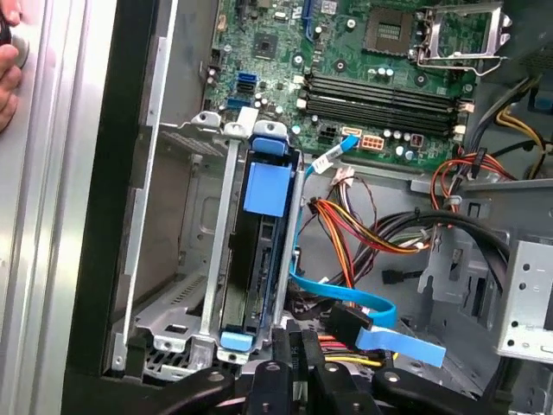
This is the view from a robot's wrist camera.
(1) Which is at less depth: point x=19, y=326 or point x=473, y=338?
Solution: Point x=473, y=338
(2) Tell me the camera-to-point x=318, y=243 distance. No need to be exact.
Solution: 0.33 m
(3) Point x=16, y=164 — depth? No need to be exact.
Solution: 0.34 m
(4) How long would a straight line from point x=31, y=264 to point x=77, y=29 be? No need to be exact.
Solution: 0.24 m
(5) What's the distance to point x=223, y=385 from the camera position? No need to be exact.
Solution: 0.10 m
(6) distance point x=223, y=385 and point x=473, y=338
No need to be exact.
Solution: 0.23 m
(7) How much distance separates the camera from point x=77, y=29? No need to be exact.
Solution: 0.34 m
